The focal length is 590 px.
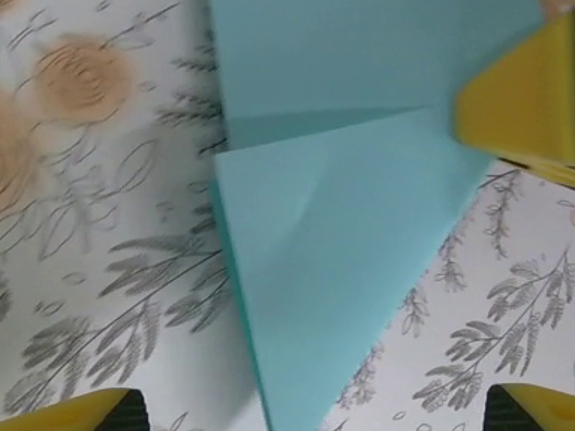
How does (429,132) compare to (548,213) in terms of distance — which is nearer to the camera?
(429,132)

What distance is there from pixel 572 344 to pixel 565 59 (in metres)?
0.172

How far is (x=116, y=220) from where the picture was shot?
0.180 metres

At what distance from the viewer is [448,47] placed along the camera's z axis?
0.538 ft

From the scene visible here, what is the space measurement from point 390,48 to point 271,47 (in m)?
0.036

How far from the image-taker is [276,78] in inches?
6.96

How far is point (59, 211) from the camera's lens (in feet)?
0.569

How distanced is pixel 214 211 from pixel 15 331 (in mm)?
68

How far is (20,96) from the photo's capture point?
17.4 centimetres

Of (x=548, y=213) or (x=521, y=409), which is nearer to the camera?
(x=521, y=409)

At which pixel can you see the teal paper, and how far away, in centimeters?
[346,65], 17.1 centimeters

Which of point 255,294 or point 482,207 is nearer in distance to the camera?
point 255,294

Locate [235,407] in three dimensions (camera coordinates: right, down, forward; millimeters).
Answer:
(-16, 61, 186)

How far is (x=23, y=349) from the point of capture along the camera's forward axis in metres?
0.164

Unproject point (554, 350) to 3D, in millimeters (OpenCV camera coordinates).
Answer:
(116, 59, 249)

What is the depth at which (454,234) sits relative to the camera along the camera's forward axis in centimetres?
23.7

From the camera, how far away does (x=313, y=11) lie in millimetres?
177
